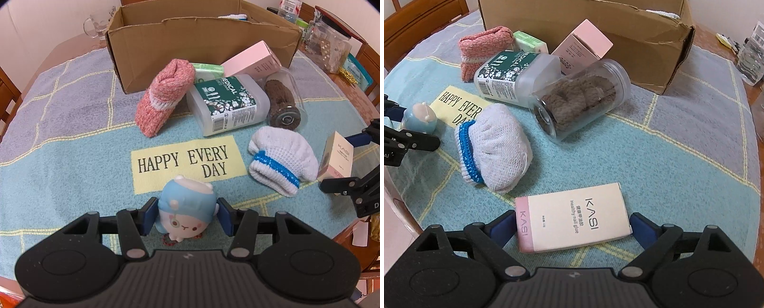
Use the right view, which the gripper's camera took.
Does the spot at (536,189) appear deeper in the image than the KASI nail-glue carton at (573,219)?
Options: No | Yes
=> Yes
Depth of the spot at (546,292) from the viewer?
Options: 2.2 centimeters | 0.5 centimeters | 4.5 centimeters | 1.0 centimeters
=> 4.5 centimeters
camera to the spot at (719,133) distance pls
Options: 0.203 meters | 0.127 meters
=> 0.203 meters
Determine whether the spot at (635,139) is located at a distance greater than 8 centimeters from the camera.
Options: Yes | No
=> Yes
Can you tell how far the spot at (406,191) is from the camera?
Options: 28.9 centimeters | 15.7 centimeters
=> 15.7 centimeters
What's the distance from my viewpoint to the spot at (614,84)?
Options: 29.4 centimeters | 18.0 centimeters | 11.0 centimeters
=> 18.0 centimeters
